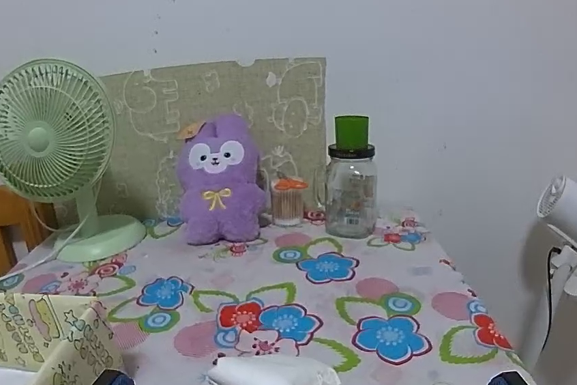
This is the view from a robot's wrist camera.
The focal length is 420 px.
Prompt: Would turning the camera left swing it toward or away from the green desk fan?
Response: toward

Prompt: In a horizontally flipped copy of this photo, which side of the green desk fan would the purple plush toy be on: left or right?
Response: left

